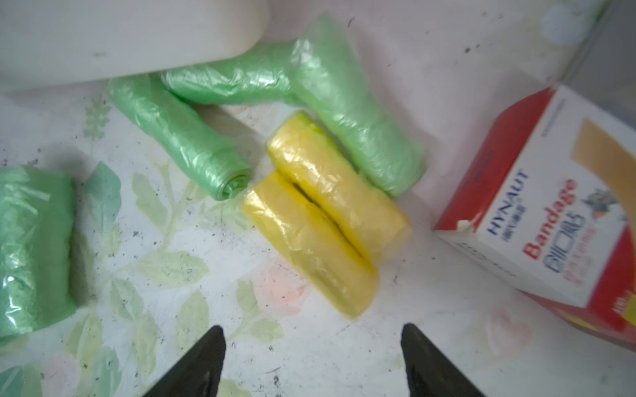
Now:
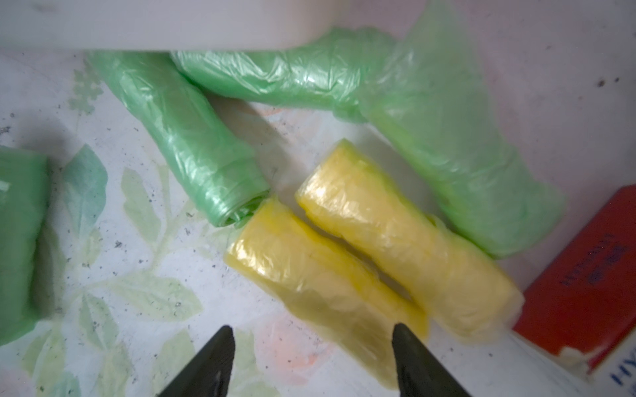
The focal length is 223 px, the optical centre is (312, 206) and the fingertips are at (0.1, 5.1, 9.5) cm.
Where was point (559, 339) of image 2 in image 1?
[457, 220]
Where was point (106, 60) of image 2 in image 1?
[123, 93]
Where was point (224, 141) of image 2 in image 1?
[212, 135]
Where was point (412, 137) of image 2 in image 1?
[318, 100]
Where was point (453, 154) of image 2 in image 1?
[345, 112]
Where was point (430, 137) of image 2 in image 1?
[328, 99]
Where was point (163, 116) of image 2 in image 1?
[168, 125]
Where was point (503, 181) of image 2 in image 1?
[379, 134]
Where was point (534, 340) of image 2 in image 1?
[446, 228]
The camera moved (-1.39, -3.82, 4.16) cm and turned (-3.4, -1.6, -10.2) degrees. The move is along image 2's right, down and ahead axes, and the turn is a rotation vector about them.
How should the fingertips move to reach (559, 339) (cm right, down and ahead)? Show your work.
In image 1: (457, 220)
Lens distortion: small
Without the rotation = (457, 220) rotated by (3.4, 1.6, 10.2) degrees = (461, 233)
Shift in y = 233 - 339 = -106 px
Pixels from centre = 233 - 206 = 27 px
Depth = (focal length * move down - pixels from centre * move ahead) / shift = (223 * (-3.82) - 27 * 4.16) / (-106) = (-851.86 - 112.32) / (-106) = -964.18 / (-106) = 9.1 cm
Right of the camera ≈ 10.1 cm
Down from the camera ≈ 5.0 cm
From the fingertips = (right, down, depth) - fingertips = (10.1, 5.0, 9.1) - (0.1, 5.1, 9.5) = (10.0, -0.1, -0.4) cm
Would closing now pinch that exact spot? no
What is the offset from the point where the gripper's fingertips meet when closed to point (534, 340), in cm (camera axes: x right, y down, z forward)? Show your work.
In image 1: (446, 228)
Lens distortion: small
Without the rotation = (446, 228) rotated by (3.4, 1.6, 10.2) degrees = (449, 239)
Shift in y = 239 - 340 = -101 px
Pixels from centre = 239 - 206 = 33 px
Depth = (focal length * move down - pixels from centre * move ahead) / shift = (223 * (-3.82) - 33 * 4.16) / (-101) = (-851.86 - 137.28) / (-101) = -989.14 / (-101) = 9.8 cm
Right of the camera ≈ 9.8 cm
Down from the camera ≈ 5.5 cm
From the fingertips = (right, down, depth) - fingertips = (9.8, 5.5, 9.8) - (0.1, 5.1, 9.5) = (9.7, 0.4, 0.3) cm
Would closing now pinch that exact spot? no
